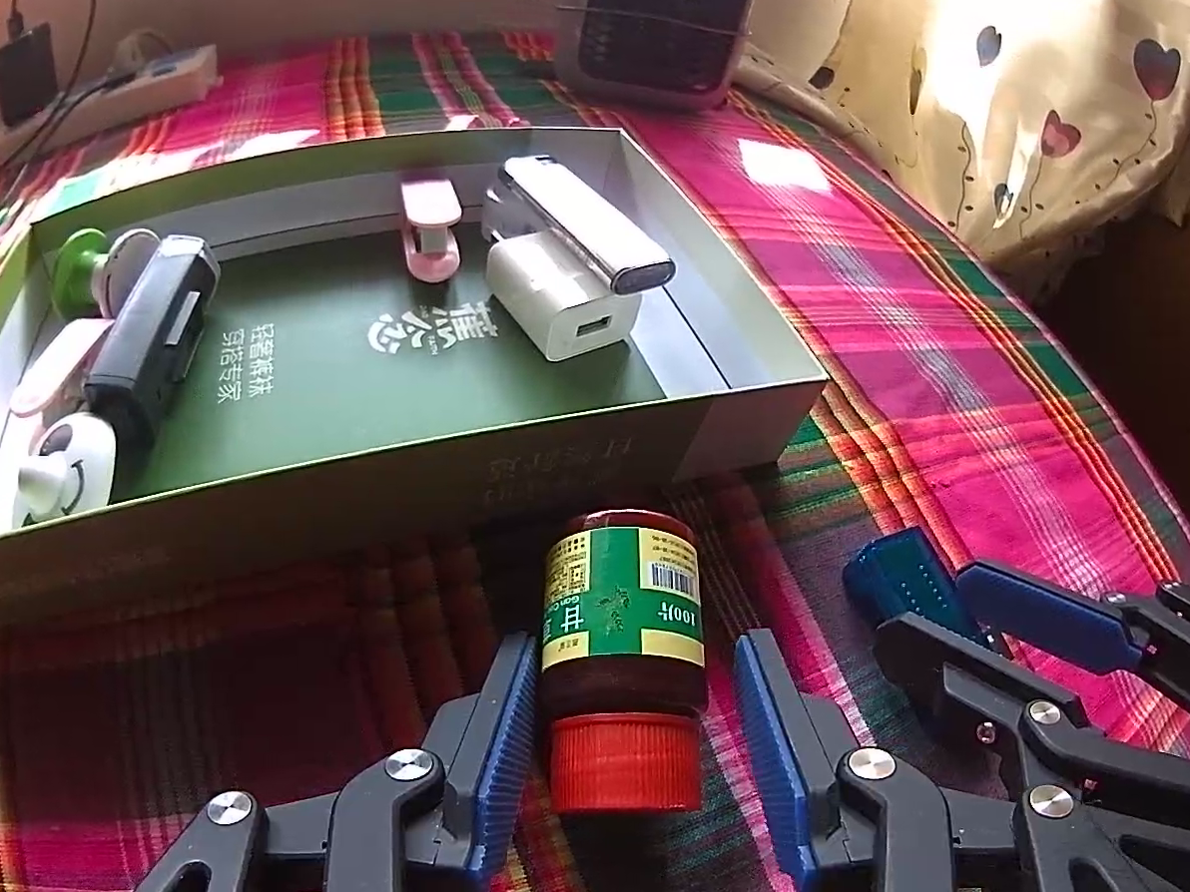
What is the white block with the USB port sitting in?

The open green box

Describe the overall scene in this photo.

A robotic gripper with blue pads reaches over a bright plaid cloth, with another gripper visible at the right. An open box holding several small items sits on the cloth. Sunlight falls across the cloth, and a pale fabric with a heart pattern hangs at the upper right.

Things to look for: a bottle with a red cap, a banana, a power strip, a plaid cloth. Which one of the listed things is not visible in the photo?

Banana

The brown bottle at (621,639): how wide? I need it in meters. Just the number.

0.031

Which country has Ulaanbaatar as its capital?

Ulaanbaatar is the capital of Mongolia.

